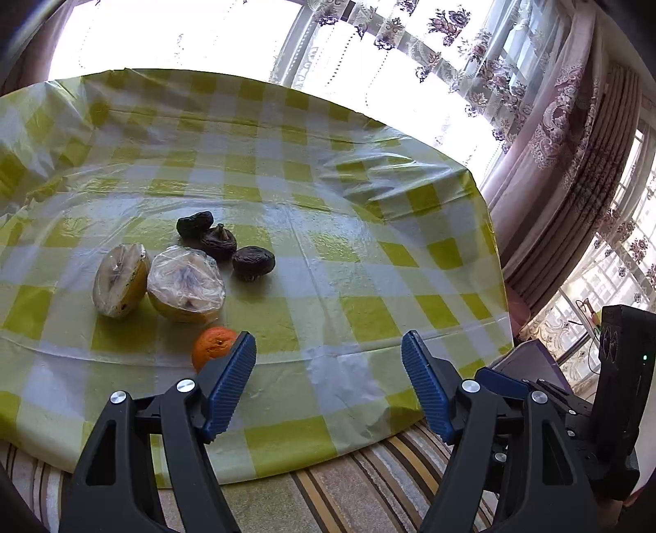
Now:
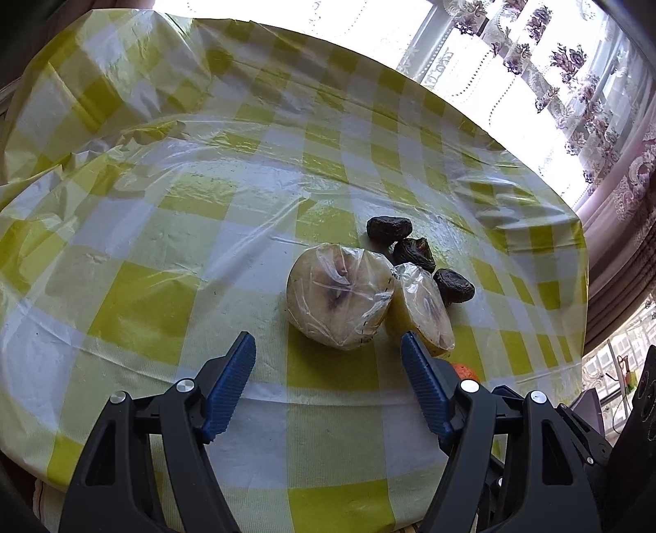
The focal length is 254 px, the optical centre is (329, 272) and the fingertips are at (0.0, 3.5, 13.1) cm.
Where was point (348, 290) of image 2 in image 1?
[118, 274]
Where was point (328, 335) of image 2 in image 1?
[104, 308]
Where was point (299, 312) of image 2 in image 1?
[96, 297]
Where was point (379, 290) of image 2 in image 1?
[132, 269]
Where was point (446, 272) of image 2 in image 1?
[245, 249]
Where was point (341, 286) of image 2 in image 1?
[116, 273]
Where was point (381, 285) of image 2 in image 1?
[134, 265]
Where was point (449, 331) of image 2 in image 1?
[209, 296]
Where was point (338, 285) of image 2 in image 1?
[114, 273]
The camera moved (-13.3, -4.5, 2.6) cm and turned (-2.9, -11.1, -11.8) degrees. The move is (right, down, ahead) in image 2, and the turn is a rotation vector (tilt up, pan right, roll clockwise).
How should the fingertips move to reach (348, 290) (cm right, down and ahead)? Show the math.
Match in image 1: (118, 274)
Lens distortion: too large to triangulate
Estimated depth ≈ 14.0 cm
Right of the camera = (x - centre x) · depth / focal length = (348 - 329) · 14.0 / 254 = 1.0 cm
Down from the camera = (y - centre y) · depth / focal length = (290 - 272) · 14.0 / 254 = 1.0 cm
From the fingertips = (right, down, depth) - fingertips = (1.0, 1.0, 14.0) - (0.0, 3.5, 13.1) = (1.0, -2.5, 0.9) cm
Would closing now pinch that exact spot? no
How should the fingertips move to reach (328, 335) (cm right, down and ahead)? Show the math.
Match in image 1: (104, 308)
Lens distortion: too large to triangulate
Estimated depth ≈ 13.1 cm
Right of the camera = (x - centre x) · depth / focal length = (328 - 329) · 13.1 / 254 = -0.1 cm
Down from the camera = (y - centre y) · depth / focal length = (335 - 272) · 13.1 / 254 = 3.2 cm
From the fingertips = (right, down, depth) - fingertips = (-0.1, 3.2, 13.1) - (0.0, 3.5, 13.1) = (-0.1, -0.3, 0.0) cm
Would closing now pinch that exact spot? yes
